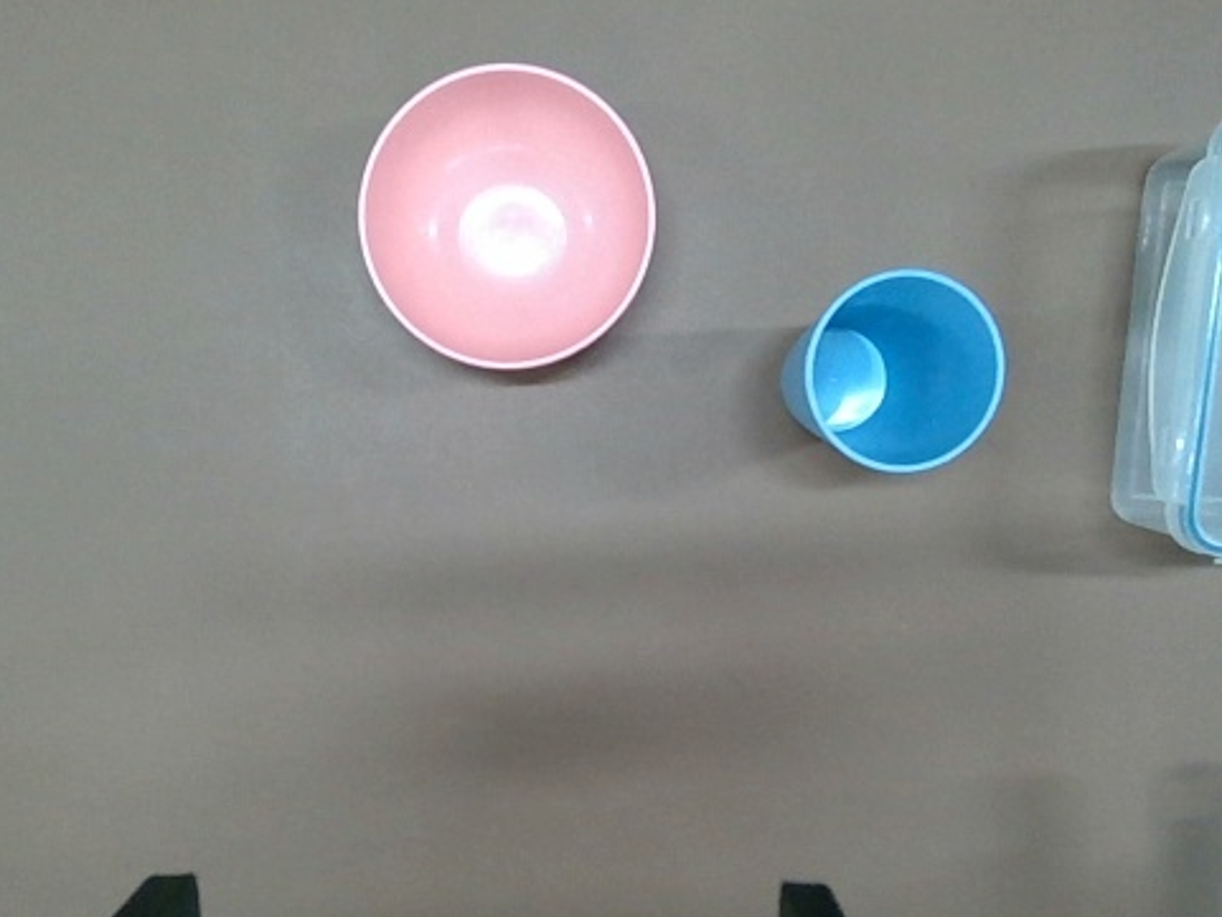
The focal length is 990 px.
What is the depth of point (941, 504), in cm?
51.7
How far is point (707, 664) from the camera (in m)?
0.527
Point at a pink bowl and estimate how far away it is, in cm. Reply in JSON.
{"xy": [509, 217], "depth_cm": 48.6}
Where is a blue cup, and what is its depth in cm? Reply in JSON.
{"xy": [893, 377], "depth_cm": 49.7}
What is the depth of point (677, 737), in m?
0.532
